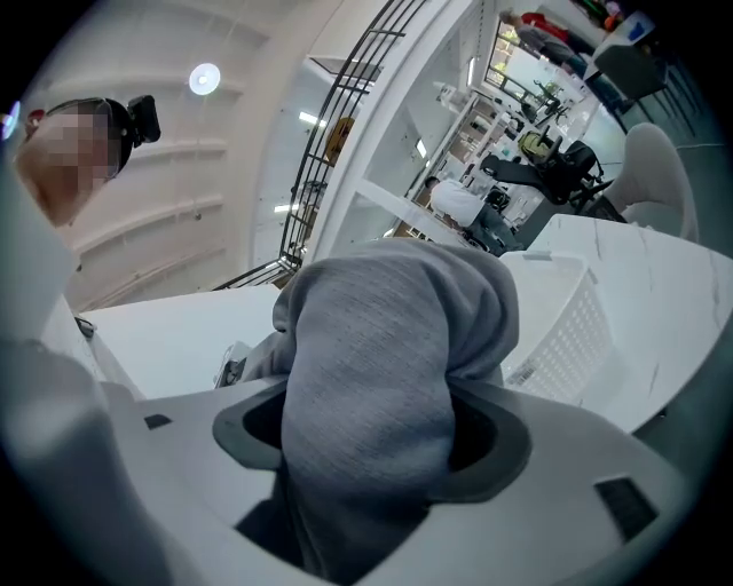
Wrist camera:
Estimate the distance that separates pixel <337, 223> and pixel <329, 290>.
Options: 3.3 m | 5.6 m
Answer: 3.3 m
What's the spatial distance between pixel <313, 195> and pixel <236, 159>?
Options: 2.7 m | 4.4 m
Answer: 2.7 m
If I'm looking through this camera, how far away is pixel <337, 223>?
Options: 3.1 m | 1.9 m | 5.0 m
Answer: 3.1 m
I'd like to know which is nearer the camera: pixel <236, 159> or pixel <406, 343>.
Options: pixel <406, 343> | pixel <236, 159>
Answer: pixel <406, 343>
